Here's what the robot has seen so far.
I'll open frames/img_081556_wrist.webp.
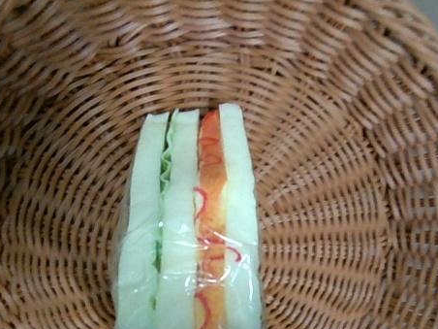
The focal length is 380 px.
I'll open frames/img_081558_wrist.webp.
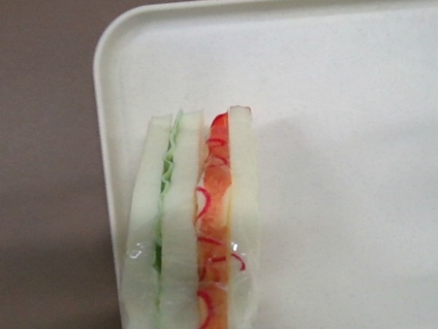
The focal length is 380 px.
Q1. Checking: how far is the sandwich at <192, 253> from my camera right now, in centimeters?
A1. 12.3 cm

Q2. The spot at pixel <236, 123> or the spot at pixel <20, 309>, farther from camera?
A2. the spot at pixel <20, 309>

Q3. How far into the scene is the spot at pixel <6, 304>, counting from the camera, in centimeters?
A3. 23.3 cm

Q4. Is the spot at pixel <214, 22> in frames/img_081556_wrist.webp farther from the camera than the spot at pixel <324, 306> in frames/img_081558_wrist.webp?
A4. no

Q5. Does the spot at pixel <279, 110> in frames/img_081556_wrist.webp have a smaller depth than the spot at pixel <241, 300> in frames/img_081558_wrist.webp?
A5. no

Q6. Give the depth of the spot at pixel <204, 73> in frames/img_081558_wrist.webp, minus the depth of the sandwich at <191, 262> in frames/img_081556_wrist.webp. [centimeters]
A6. 8.8 cm

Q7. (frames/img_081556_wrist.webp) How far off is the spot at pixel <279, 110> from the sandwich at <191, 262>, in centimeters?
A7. 10.5 cm

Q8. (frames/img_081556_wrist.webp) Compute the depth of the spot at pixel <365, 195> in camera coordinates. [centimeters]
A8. 21.3 cm

